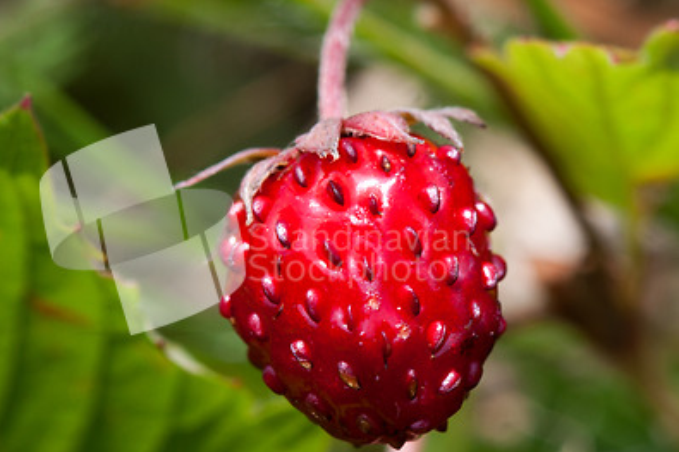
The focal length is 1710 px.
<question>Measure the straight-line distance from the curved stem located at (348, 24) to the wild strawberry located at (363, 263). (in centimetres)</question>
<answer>1.7 cm</answer>
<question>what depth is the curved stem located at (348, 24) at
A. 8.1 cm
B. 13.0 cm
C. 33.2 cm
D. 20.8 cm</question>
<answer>A</answer>
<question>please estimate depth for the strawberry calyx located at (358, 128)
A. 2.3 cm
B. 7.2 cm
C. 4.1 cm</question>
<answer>B</answer>
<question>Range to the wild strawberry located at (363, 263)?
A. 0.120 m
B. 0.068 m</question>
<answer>B</answer>
